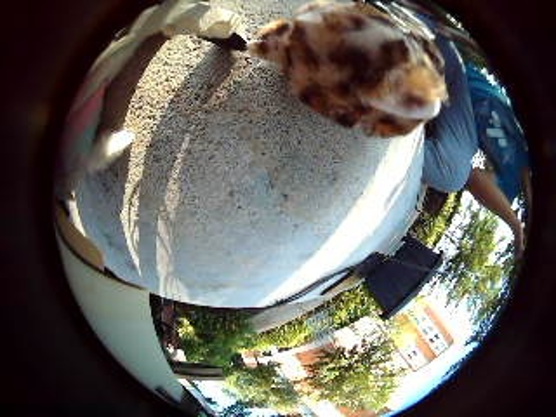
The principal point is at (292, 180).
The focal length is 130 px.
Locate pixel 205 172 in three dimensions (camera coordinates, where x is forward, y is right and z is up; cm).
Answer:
(7.7, -5.6, 1.3)

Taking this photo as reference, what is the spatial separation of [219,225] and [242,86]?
103 mm

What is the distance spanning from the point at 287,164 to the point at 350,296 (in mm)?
5112

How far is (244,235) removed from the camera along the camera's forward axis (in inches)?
4.59

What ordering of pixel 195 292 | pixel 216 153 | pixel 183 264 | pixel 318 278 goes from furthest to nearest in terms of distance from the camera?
pixel 318 278 → pixel 195 292 → pixel 183 264 → pixel 216 153

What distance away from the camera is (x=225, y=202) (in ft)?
0.305

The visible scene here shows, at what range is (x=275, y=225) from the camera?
0.125 metres

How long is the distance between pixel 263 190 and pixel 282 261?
11.6 centimetres

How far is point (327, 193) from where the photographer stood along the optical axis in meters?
0.133

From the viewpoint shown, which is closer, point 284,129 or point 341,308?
point 284,129

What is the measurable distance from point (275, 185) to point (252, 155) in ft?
0.098

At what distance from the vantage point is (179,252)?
9.8 centimetres

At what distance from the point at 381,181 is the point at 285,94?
6.99 inches

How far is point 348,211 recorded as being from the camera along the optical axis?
6.56 inches

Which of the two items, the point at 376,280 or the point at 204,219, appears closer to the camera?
the point at 204,219

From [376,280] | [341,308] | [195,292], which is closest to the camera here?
[195,292]

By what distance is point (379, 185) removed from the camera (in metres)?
0.173

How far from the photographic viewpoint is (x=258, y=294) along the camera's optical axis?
21.0cm

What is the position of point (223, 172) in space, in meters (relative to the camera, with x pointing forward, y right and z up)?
(0.082, -0.045, 0.013)

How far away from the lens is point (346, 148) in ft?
0.376

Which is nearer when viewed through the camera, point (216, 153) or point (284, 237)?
point (216, 153)

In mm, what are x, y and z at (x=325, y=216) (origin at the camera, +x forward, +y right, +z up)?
(151, 42, -28)

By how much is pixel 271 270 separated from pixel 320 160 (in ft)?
0.522
